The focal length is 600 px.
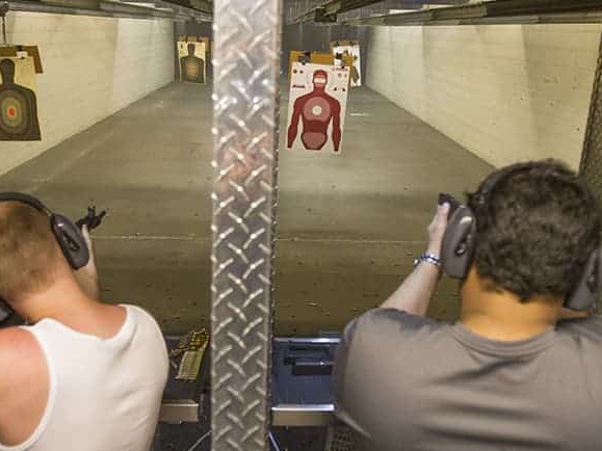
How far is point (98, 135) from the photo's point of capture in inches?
346

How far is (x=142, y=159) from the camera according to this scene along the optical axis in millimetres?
7355

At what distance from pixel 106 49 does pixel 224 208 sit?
34.1 ft

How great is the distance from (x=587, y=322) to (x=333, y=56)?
2.86 meters

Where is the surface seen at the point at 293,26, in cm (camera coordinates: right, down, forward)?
(-22, -597, 1784)

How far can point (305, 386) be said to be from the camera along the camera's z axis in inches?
64.6

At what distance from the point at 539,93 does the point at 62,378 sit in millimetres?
6786

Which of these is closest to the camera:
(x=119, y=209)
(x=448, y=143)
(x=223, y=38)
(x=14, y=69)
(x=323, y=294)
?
(x=223, y=38)

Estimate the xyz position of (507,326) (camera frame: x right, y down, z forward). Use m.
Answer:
(0.34, 0.17, 1.01)

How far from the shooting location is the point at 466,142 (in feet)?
29.3

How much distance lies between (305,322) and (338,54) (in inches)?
71.5

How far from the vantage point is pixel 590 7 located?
240 centimetres

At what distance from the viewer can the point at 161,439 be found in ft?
8.75

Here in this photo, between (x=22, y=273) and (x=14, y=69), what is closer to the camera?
(x=22, y=273)

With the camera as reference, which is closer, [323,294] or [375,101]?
[323,294]

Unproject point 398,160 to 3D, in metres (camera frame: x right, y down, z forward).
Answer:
(1.26, -0.84, 7.79)

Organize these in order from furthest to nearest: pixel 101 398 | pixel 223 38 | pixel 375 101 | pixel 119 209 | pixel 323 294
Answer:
1. pixel 375 101
2. pixel 119 209
3. pixel 323 294
4. pixel 101 398
5. pixel 223 38

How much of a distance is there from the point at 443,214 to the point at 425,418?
0.45 meters

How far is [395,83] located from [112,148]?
7.63 m

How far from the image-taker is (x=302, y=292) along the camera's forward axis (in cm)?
409

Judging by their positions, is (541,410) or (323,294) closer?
(541,410)

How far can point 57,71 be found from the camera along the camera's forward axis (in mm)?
8087

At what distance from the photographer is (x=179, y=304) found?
3.87 metres
